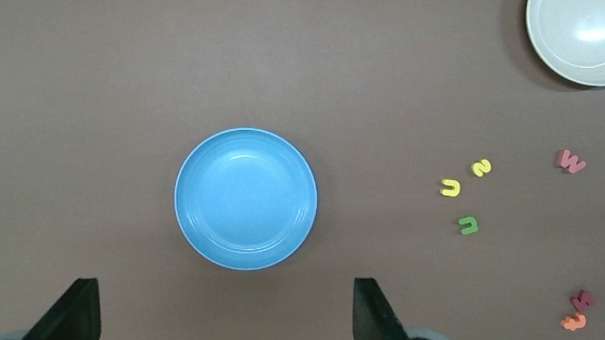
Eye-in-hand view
### How far in the gripper's pointing direction does the blue plate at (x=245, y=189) lie beyond the fingertips? Give it in inches. Return JSON.
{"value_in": 17.5}

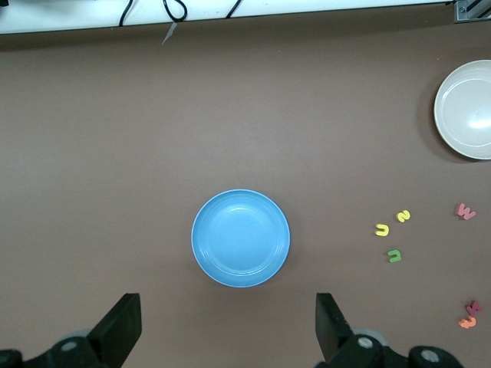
### How far in the gripper's pointing direction does the blue plate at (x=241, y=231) lie beyond the fingertips? Give it in inches. Return JSON.
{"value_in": 17.4}

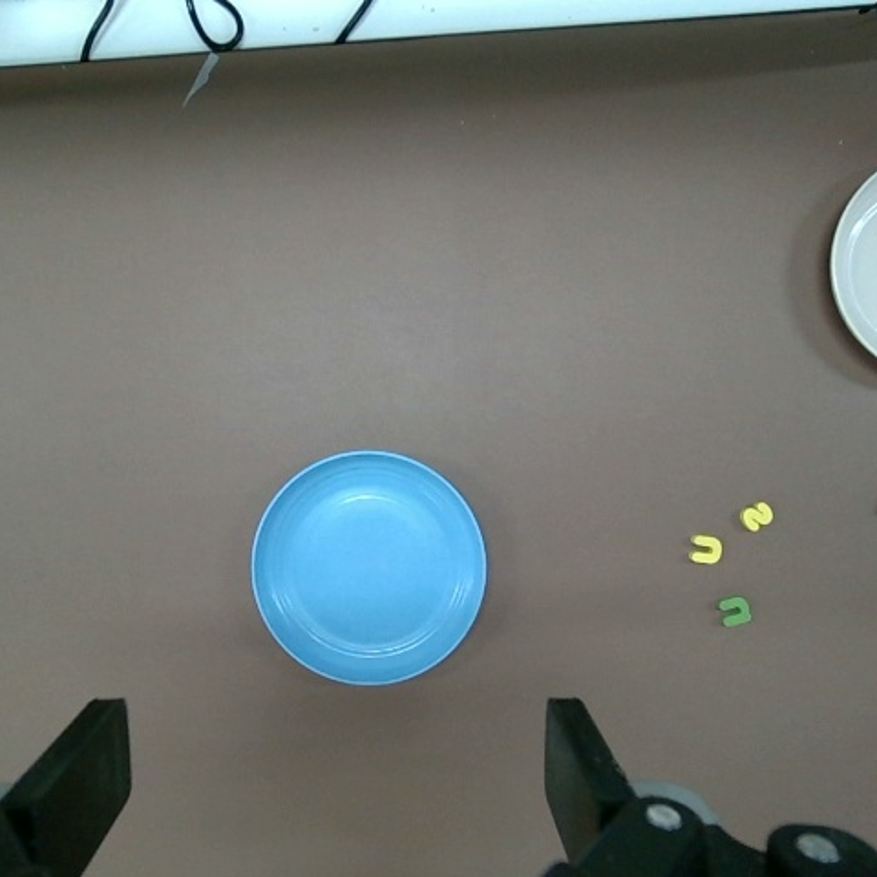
### How far in the gripper's pointing direction does the blue plate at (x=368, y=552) lie beyond the fingertips? Give it in inches. Return JSON.
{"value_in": 17.4}

